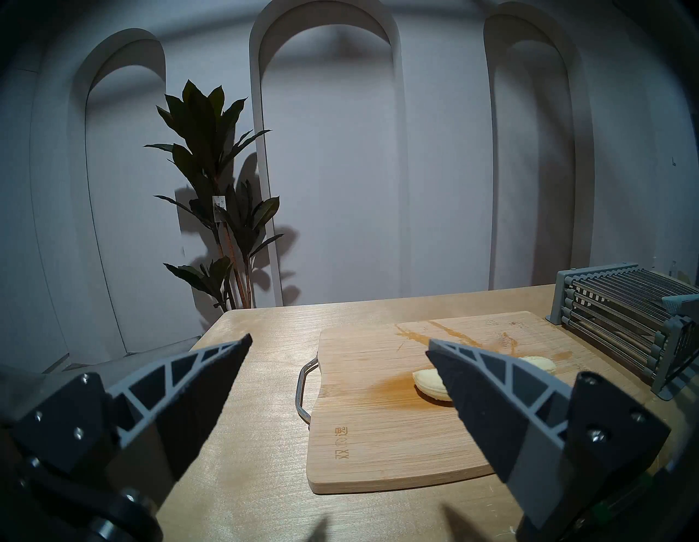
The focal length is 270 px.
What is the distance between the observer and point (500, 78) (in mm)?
1455

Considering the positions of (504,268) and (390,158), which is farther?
(504,268)

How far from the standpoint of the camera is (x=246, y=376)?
34.3 centimetres

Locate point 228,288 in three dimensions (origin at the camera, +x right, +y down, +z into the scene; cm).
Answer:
(-60.9, 10.1, 138.7)

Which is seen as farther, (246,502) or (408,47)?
(408,47)

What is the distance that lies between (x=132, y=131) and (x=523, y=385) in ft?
7.086

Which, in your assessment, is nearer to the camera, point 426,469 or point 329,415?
point 426,469

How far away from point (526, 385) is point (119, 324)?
245.7cm

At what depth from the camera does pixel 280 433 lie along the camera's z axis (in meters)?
0.251

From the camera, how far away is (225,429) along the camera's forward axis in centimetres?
25.4

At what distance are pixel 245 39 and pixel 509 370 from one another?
1.766m

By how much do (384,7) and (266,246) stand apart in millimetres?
1476

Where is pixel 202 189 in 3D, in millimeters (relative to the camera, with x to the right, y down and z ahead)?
(-637, -359, 1150)

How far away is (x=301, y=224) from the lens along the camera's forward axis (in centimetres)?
164.8

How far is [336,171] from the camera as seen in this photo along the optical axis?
1577mm

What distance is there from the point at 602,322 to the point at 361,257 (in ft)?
4.591

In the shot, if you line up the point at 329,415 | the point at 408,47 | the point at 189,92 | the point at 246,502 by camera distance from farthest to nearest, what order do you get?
1. the point at 408,47
2. the point at 189,92
3. the point at 329,415
4. the point at 246,502

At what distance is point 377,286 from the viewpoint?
1756mm

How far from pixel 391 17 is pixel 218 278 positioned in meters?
1.639

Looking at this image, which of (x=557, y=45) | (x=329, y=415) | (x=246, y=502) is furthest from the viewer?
(x=557, y=45)

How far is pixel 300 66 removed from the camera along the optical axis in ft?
4.664

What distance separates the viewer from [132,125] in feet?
4.710

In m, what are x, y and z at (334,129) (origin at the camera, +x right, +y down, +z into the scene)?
(-0.054, -0.823, 1.516)
